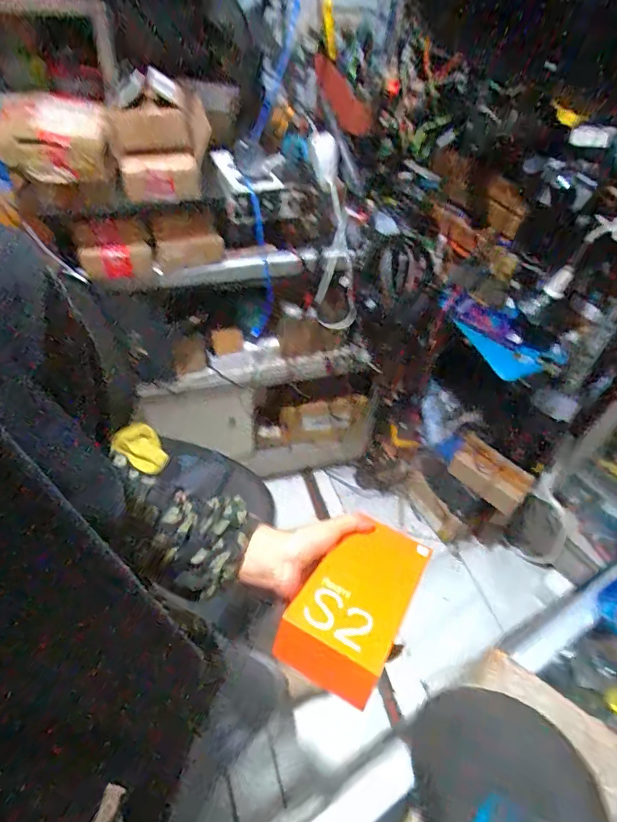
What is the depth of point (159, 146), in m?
0.814
